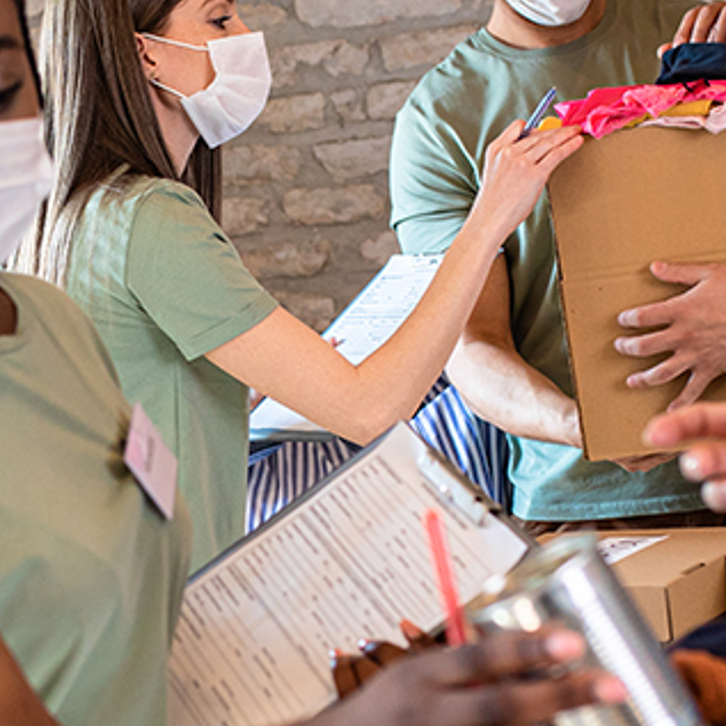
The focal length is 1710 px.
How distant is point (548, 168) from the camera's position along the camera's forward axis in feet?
6.79

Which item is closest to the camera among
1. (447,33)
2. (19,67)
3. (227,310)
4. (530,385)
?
(19,67)

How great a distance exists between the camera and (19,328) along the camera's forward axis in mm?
1199

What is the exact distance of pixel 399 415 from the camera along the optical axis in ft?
6.40

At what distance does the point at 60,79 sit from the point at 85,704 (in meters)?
1.12

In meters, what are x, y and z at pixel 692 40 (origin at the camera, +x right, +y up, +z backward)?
(0.46, 0.45, -2.42)

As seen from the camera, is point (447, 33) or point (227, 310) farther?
point (447, 33)

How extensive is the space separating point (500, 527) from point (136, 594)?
0.88 feet

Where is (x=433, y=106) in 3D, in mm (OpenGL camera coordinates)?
(111, 399, -2687)

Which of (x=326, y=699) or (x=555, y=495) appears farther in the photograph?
(x=555, y=495)

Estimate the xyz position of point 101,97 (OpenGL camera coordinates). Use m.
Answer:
(-0.30, 0.31, -2.02)

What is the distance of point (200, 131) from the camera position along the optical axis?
222 cm

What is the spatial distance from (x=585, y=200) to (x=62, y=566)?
1173mm

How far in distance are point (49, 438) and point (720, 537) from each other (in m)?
1.29

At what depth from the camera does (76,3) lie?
2.09 m

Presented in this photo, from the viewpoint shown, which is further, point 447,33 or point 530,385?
point 447,33

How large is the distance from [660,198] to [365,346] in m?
0.72

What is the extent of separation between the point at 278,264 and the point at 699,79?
2.36 meters

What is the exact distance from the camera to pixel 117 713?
111 centimetres

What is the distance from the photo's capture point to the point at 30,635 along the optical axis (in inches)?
41.7

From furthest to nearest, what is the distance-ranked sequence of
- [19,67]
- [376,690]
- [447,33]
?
[447,33]
[19,67]
[376,690]

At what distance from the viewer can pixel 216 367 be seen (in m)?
1.93

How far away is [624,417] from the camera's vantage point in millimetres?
2106
